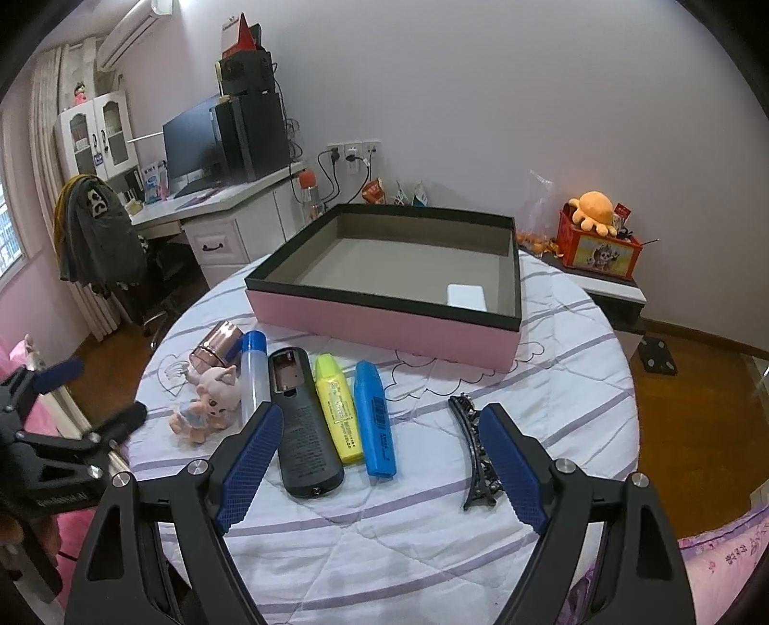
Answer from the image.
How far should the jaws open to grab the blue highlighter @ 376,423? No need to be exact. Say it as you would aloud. twenty-three millimetres
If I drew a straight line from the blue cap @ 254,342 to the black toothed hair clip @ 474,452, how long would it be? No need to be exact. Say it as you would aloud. two hundred eight millimetres
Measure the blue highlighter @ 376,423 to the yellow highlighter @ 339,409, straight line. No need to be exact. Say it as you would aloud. thirty-three millimetres
